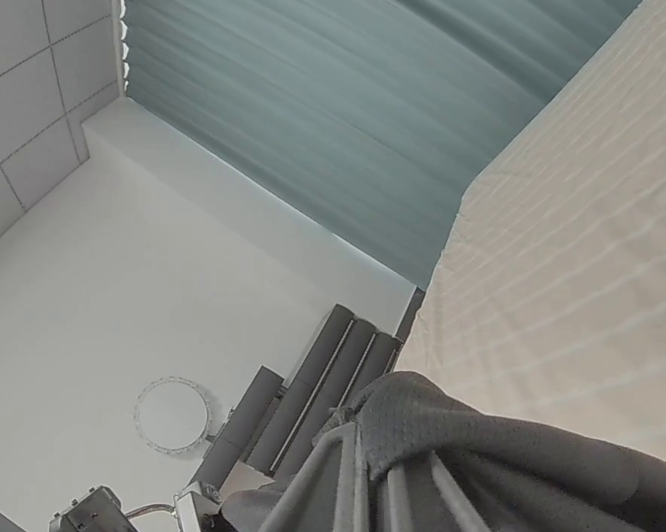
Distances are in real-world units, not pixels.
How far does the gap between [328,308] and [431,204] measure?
108.3 centimetres

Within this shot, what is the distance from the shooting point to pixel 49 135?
95.22 inches

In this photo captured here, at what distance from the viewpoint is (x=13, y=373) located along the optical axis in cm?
219.2

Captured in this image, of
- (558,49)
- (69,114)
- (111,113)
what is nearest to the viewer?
(558,49)

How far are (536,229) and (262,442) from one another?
6.588ft

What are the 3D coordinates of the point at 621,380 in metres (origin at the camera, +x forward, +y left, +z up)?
(0.389, -0.339, -0.144)

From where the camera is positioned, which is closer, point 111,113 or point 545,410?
point 545,410

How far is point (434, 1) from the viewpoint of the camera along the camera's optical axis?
140.4cm

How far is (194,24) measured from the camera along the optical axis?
2.057 metres

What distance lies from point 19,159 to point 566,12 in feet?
10.974

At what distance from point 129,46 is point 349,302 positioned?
98.63 inches

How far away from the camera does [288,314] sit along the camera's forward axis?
2.911 meters

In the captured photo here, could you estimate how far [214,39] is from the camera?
6.835ft

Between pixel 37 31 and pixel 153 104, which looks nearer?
pixel 37 31

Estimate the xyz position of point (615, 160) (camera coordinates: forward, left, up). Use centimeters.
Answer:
(62.7, -54.9, 19.5)

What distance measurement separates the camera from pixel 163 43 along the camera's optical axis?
2280 mm

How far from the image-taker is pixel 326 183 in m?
2.603

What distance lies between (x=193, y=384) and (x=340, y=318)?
1094 mm

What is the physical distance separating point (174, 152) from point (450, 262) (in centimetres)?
239.2

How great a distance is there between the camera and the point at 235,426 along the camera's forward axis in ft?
7.300

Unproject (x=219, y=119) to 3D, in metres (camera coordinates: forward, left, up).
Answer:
(2.599, 0.815, 1.023)

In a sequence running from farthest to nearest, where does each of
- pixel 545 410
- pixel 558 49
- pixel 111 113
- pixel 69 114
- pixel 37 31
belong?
pixel 111 113 → pixel 69 114 → pixel 37 31 → pixel 558 49 → pixel 545 410

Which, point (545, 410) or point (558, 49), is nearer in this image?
point (545, 410)
